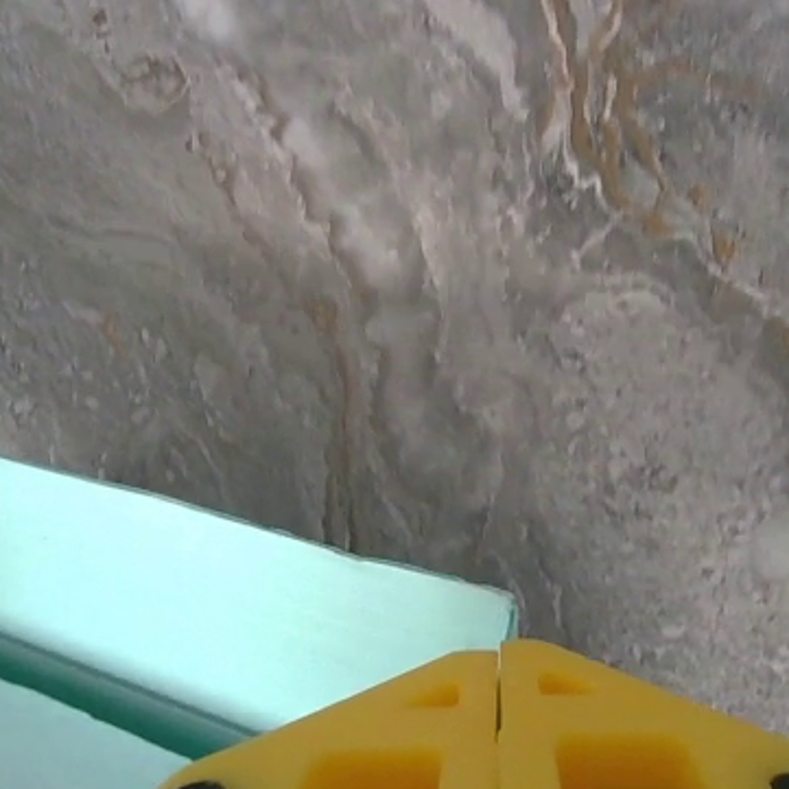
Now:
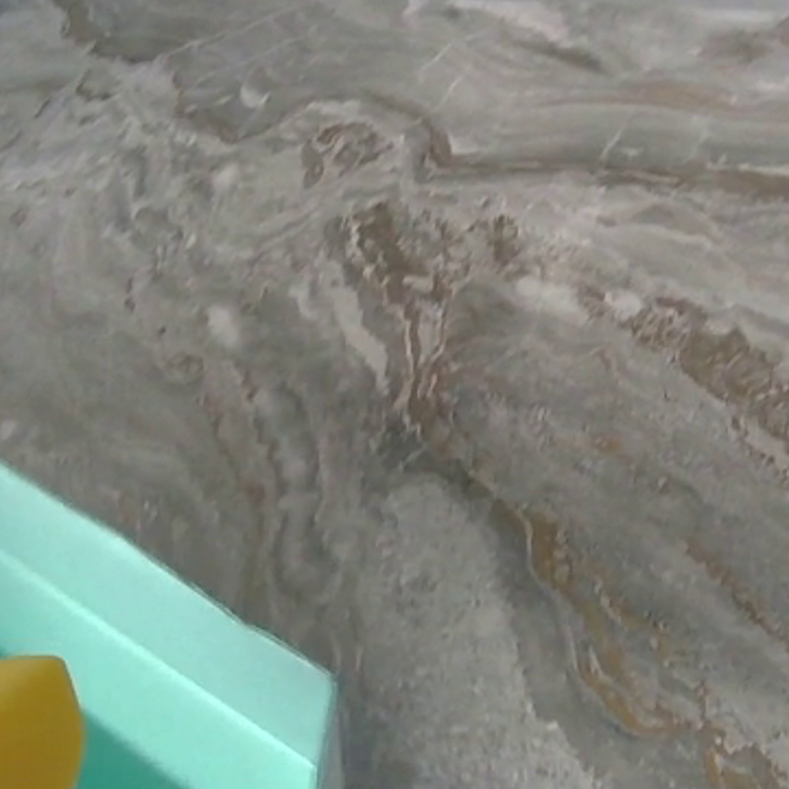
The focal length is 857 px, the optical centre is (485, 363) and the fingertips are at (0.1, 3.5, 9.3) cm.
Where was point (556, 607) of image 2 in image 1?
out of view
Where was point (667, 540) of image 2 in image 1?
out of view
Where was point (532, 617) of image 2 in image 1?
out of view
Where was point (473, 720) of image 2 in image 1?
[778, 720]
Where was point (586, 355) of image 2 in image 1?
out of view
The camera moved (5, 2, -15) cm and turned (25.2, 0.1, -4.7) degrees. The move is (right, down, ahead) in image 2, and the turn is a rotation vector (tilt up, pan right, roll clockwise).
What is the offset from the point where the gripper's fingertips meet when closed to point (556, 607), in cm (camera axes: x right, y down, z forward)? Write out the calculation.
Same point in image 1: out of view, so can't triangulate
Depth ≈ 27.7 cm
Right of the camera = (x − centre x) × depth ÷ focal length = (556 − 485) × 27.7 ÷ 857 = 2.3 cm
Down from the camera = (y − centre y) × depth ÷ focal length = (607 − 363) × 27.7 ÷ 857 = 7.9 cm
From the fingertips = (right, down, depth) − fingertips = (2.3, 7.9, 27.7) − (0.1, 3.5, 9.3) = (2.2, 4.4, 18.4) cm
Between the fingers? no
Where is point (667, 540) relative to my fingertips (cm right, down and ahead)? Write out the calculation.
Same point in image 1: out of view, so can't triangulate
Depth ≈ 28.0 cm
Right of the camera = (x − centre x) × depth ÷ focal length = (667 − 485) × 28.0 ÷ 857 = 5.9 cm
Down from the camera = (y − centre y) × depth ÷ focal length = (540 − 363) × 28.0 ÷ 857 = 5.8 cm
From the fingertips = (right, down, depth) − fingertips = (5.9, 5.8, 28.0) − (0.1, 3.5, 9.3) = (5.8, 2.3, 18.7) cm
Between the fingers? no
